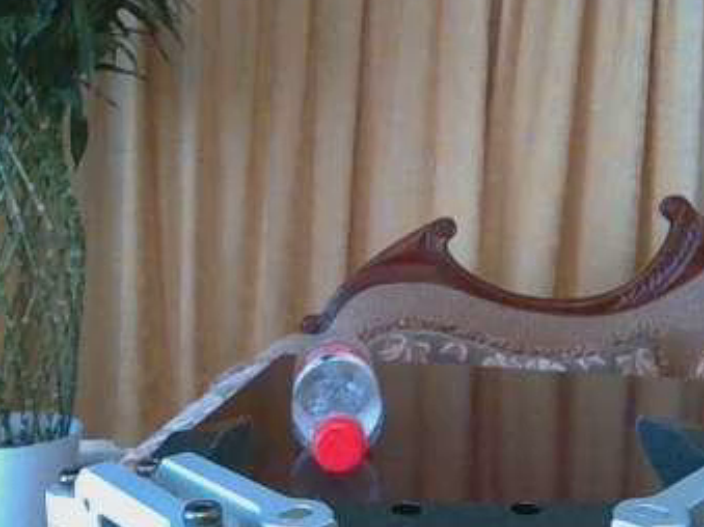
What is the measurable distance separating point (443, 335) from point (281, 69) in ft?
3.771

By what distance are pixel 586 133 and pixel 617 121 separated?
0.325ft

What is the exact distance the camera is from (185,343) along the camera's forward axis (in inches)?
103.20

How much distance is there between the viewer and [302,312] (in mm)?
2606

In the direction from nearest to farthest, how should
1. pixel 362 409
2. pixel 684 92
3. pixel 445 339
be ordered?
pixel 362 409 → pixel 445 339 → pixel 684 92

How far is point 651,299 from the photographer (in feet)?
6.288

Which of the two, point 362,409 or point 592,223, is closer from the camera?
point 362,409

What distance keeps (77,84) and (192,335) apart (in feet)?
3.064

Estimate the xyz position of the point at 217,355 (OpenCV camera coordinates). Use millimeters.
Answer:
(-425, 293, 2648)

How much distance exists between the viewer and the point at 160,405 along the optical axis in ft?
8.767

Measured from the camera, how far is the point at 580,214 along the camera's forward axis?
2.460 m

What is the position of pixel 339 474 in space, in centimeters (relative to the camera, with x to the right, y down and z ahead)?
(-0.7, 13.2, 51.8)

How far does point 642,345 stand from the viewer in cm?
176.5

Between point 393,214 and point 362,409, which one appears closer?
point 362,409

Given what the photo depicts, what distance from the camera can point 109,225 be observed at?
265.6 cm

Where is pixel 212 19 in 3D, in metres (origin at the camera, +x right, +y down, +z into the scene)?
(-0.428, -0.759, 2.551)

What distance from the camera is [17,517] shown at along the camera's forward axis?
1.978 metres

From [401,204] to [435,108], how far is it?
0.311 m

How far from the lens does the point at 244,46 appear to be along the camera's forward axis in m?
2.547

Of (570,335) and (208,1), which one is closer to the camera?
(570,335)

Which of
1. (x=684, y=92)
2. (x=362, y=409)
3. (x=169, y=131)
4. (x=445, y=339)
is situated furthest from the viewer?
(x=169, y=131)

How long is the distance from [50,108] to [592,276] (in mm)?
1570

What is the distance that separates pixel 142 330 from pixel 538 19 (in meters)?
1.574
